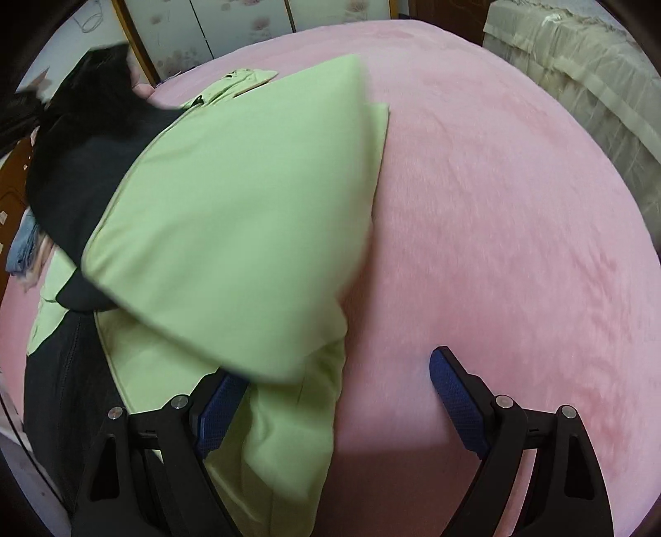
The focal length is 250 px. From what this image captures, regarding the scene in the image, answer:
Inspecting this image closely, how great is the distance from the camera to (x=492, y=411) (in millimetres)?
64

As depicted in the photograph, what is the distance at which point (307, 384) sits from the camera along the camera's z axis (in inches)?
4.24

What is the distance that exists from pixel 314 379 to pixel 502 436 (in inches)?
3.23

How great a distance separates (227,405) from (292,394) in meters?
0.03

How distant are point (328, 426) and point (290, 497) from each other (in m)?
0.04

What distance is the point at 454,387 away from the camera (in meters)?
0.09

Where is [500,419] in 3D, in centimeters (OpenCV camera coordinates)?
(5.4, 4.4, 6.0)

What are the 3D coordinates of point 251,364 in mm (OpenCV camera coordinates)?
(-35, 34, 99)

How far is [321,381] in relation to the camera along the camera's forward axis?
0.358ft

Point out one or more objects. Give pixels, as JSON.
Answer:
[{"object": "folded green panel", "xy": [231, 231]}]

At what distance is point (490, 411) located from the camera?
6.5cm

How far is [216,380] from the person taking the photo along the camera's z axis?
0.268 ft

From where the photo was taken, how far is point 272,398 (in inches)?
4.14

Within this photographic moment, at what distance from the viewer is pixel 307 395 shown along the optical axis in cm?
10.7
